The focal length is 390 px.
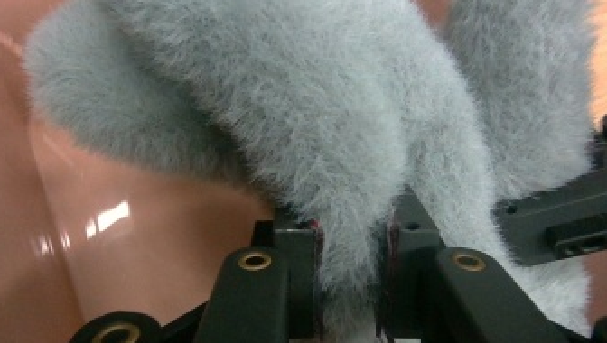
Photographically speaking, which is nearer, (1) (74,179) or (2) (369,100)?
(2) (369,100)

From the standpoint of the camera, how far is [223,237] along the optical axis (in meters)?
0.171

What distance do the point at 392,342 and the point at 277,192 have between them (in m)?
0.041

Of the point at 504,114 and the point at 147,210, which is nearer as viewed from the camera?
the point at 504,114

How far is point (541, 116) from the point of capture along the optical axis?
0.338ft

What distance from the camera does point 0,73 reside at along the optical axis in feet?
0.509

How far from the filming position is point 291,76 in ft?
0.263

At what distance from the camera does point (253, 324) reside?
0.181 feet

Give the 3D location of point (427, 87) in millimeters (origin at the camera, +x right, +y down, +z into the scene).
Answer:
(28, -19, 88)

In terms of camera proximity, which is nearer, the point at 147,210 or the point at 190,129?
the point at 190,129

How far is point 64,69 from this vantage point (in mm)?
88

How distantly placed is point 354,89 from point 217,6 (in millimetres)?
32

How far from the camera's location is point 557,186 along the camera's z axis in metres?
0.093

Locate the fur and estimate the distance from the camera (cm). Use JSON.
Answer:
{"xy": [349, 262], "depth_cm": 8.3}

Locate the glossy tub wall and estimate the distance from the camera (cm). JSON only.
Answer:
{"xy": [125, 233], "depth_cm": 16.2}

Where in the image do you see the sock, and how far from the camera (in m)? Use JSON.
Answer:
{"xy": [308, 89], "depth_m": 0.080}

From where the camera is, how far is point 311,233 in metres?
0.080

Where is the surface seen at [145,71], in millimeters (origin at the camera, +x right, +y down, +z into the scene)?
(-36, -23, 90)

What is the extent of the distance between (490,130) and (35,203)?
6.32 inches
